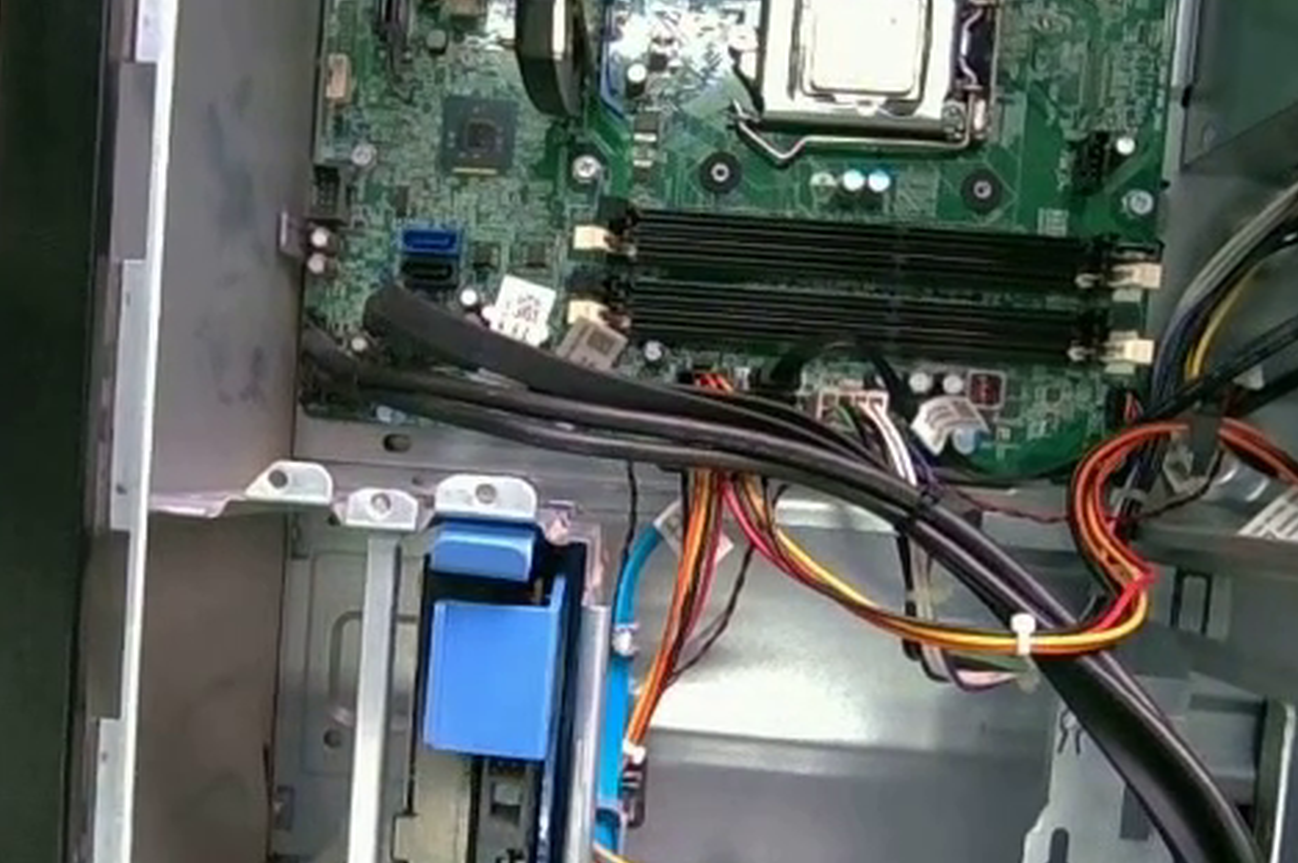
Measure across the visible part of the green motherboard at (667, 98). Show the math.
Physical size ~ 24.6 cm
Edge pixels: (319, 98), (1169, 98)
Apparent size = 1169 - 319 = 850 px
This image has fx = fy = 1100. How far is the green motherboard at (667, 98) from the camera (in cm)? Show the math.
Distance = focal length * physical size / apparent size = 1100 * 24.6 / 850 = 31.8 cm
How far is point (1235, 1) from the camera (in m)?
0.30
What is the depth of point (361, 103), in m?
0.33
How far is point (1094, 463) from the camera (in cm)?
28.9
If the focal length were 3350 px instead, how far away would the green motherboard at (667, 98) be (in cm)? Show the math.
Distance = focal length * physical size / apparent size = 3350 * 24.6 / 850 = 97.0 cm
